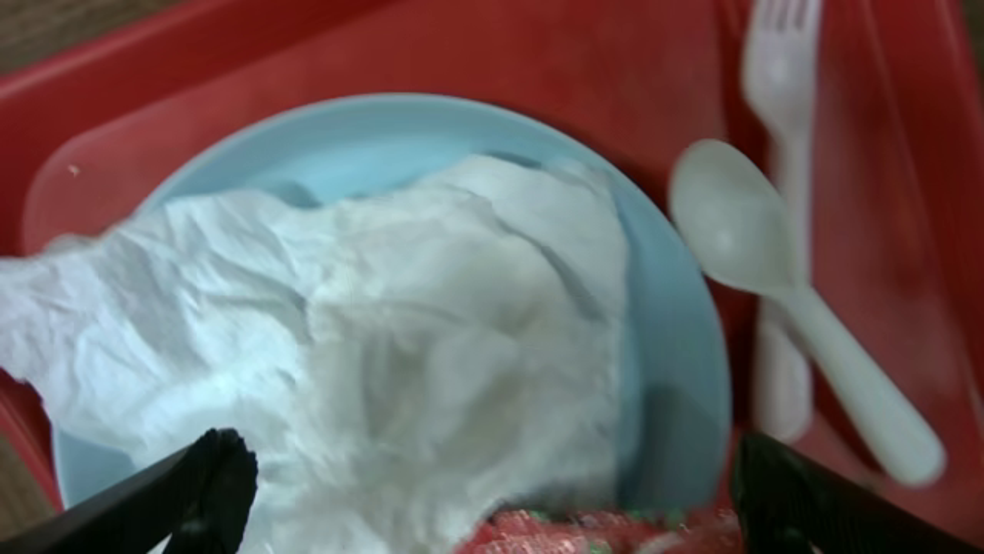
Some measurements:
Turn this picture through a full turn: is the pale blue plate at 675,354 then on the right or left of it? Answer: right
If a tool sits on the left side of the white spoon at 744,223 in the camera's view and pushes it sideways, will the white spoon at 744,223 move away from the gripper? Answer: yes
